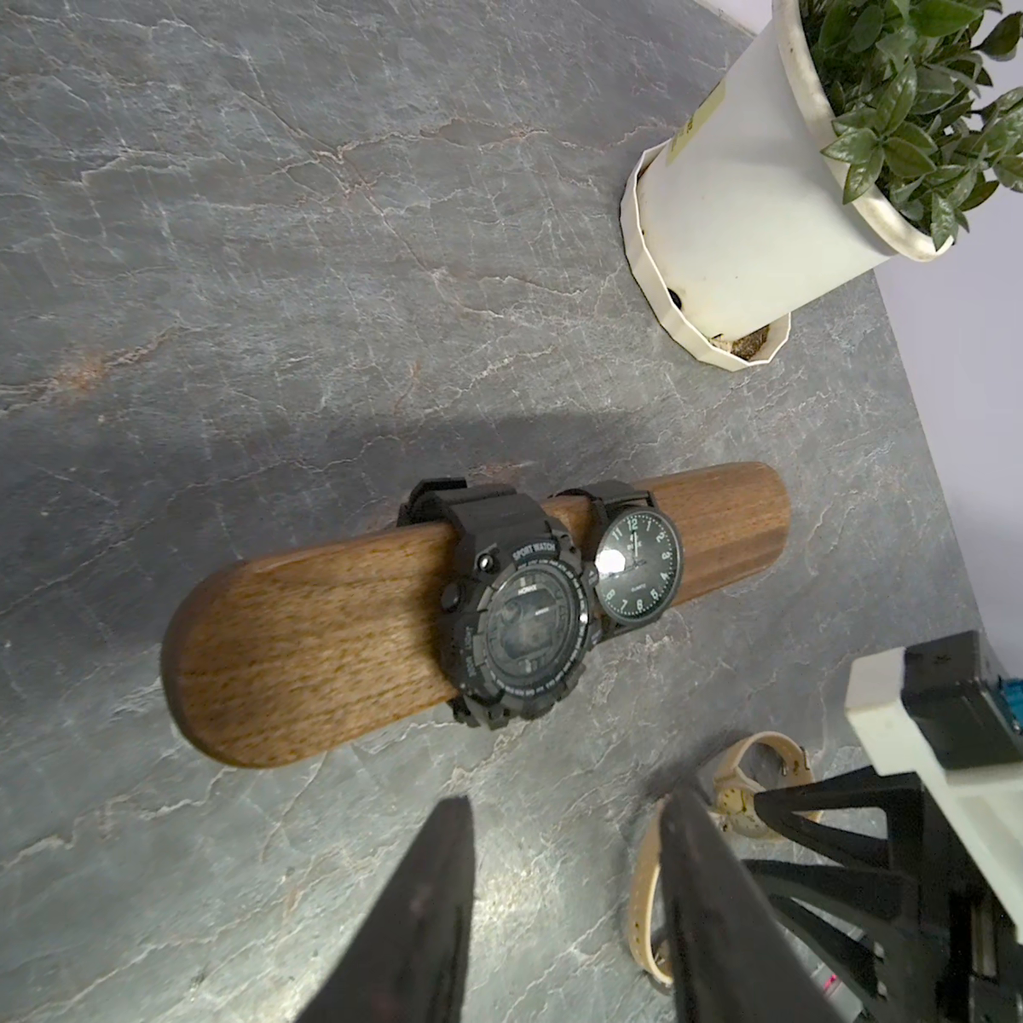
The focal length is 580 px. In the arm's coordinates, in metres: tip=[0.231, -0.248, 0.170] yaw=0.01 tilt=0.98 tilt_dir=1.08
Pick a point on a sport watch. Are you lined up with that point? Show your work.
Sport watch: at (517, 637)
Where the gripper would land, going straight down: (314, 774)
Error right in the image ≈ 0.027 m
Error up in the image ≈ 0.039 m
Image right, in the arm's axes = (cos(yaw), sin(yaw)) = (cos(0.01), sin(0.01)) = (1.000, 0.010)
Image up, in the arm's axes = (-sin(yaw), cos(yaw)) = (-0.010, 1.000)
Move = error right × image right + error up × image up = 0.027 × (1.000, 0.010) + 0.039 × (-0.010, 1.000) = (0.027, 0.039) m
Target = tip + move = (0.231, -0.248) + (0.027, 0.039) = (0.258, -0.209) m
Length of the move = √(0.027² + 0.039²) = 0.047 m
Lined up (within 0.02 m)? 0.047 ≥ 0.02, so no
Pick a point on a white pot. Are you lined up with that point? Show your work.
White pot: at (745, 236)
Where the gripper would land, going straight down: (314, 774)
Error right in the image ≈ 0.183 m
Error up in the image ≈ 0.265 m
Image right, in the arm's axes = (cos(yaw), sin(yaw)) = (cos(0.01), sin(0.01)) = (1.000, 0.010)
Image up, in the arm's axes = (-sin(yaw), cos(yaw)) = (-0.010, 1.000)
Move = error right × image right + error up × image up = 0.183 × (1.000, 0.010) + 0.265 × (-0.010, 1.000) = (0.180, 0.267) m
Target = tip + move = (0.231, -0.248) + (0.180, 0.267) = (0.411, 0.019) m
Length of the move = √(0.180² + 0.267²) = 0.322 m
Lined up (within 0.02 m)? 0.322 ≥ 0.02, so no
